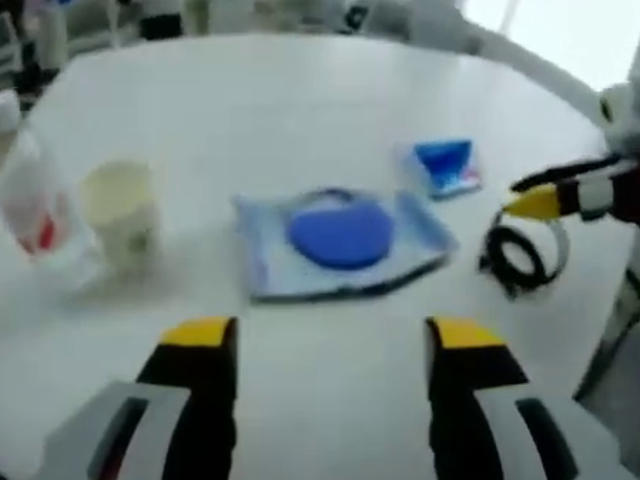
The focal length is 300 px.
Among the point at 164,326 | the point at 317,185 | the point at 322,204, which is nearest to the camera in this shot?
the point at 164,326

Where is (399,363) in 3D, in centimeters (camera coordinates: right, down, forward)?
(6.3, 10.2, 22.6)

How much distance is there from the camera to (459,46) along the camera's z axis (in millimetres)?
1336

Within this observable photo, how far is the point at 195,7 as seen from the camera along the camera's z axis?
7.325 ft

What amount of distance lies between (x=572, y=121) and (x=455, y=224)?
130.4 centimetres

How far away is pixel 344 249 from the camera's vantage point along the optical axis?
0.923 ft

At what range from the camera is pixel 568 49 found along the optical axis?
4.514 feet

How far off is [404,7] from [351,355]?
255.9 centimetres

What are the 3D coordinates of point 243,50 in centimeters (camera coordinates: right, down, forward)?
(-21.6, -50.7, 68.9)

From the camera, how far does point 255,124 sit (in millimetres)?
428

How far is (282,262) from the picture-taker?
266 millimetres

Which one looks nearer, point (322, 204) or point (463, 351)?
point (463, 351)

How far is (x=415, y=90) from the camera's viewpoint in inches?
26.42

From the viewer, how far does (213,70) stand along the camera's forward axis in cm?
56.2

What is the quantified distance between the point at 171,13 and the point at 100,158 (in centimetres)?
242.3

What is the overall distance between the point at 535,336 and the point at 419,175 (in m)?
0.27

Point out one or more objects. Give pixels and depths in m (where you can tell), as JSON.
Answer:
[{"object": "white table", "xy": [288, 87], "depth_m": 0.544}, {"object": "black coiled cable", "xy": [519, 257]}, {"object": "blue disc", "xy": [342, 238], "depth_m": 0.290}, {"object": "small blue wipes pack", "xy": [445, 164], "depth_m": 0.401}, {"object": "pale cup", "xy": [121, 202], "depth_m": 0.185}]

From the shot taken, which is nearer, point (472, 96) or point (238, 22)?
point (472, 96)
